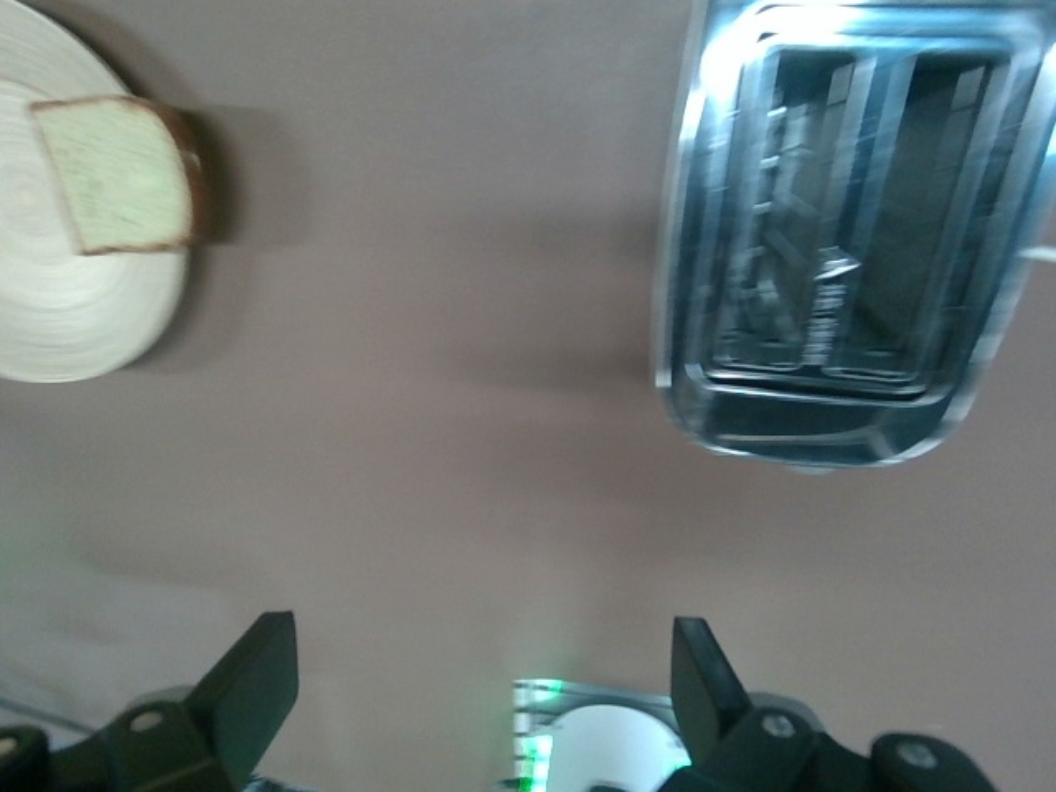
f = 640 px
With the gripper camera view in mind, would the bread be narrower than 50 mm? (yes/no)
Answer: no
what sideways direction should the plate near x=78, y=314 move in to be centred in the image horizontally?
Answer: right
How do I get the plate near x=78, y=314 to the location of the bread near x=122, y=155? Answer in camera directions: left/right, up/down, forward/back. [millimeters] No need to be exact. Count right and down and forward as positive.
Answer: +105, -108, -98
